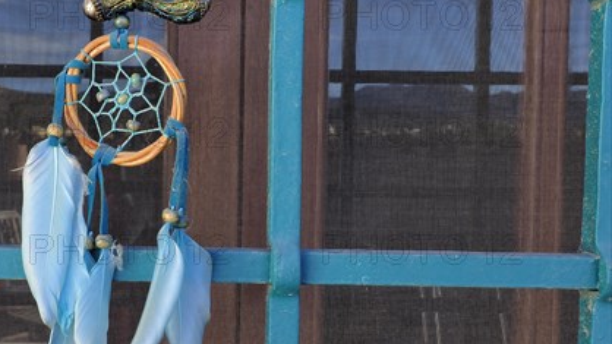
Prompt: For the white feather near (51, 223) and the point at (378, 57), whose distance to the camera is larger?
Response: point at (378, 57)

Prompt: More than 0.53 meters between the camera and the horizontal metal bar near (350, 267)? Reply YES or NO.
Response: YES

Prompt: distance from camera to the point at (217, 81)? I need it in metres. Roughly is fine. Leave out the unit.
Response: 1.23

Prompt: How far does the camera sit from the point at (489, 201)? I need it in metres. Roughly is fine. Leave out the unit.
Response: 1.19

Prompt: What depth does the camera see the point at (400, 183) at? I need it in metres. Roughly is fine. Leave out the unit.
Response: 1.19

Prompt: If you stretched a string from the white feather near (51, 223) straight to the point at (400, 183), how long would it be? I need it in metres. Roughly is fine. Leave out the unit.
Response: 0.43

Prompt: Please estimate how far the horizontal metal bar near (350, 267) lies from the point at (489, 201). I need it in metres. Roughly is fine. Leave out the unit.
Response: 0.37

